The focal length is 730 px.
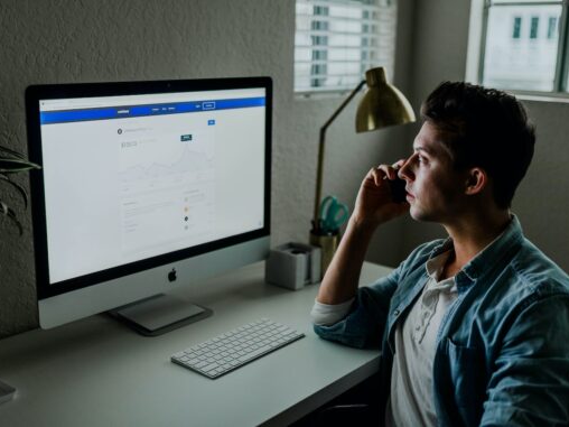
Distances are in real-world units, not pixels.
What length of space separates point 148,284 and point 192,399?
378mm

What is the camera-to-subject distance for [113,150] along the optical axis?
4.99 ft

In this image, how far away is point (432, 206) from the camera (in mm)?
1450

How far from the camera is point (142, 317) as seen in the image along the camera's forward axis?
1.71m

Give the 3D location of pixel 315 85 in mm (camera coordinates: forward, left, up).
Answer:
(2439, -103, 426)

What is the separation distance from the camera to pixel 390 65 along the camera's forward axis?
8.82 ft

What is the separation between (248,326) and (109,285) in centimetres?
33

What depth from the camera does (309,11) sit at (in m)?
2.32

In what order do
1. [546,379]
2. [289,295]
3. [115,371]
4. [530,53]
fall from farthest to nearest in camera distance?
[530,53], [289,295], [115,371], [546,379]

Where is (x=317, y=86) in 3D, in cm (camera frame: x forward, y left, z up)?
(244, -11, 42)

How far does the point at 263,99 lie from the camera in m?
1.84

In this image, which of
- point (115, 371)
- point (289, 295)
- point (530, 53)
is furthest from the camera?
point (530, 53)

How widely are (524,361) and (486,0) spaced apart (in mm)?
1794

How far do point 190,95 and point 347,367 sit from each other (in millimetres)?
694

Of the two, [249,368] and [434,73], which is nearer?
[249,368]

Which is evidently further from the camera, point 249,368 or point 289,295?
point 289,295

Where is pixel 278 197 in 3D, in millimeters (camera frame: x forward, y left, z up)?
(2307, 20, 50)

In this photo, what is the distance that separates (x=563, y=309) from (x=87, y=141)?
95cm

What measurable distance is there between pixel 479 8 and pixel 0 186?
5.98ft

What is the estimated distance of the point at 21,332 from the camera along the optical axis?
65.7 inches

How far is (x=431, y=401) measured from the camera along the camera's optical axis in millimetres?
1434

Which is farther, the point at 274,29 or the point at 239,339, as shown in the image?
the point at 274,29

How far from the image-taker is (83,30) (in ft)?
5.45
